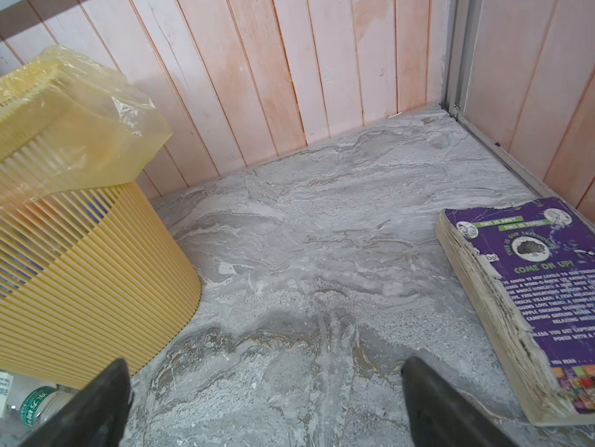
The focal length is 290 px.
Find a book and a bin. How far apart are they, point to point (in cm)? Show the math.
Book: at (593, 338), depth: about 23.7 cm
Bin: at (33, 272), depth: about 24.2 cm
Gap in the image plane: about 46.5 cm
Depth gap = 24.2 - 23.7 = 0.5 cm
Straight-line distance = sqrt(gap in the image plane^2 + depth gap^2) = sqrt(46.5^2 + 0.5^2) = 46.5 cm
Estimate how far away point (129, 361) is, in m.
0.356
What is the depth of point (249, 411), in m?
0.306
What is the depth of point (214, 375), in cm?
34.3
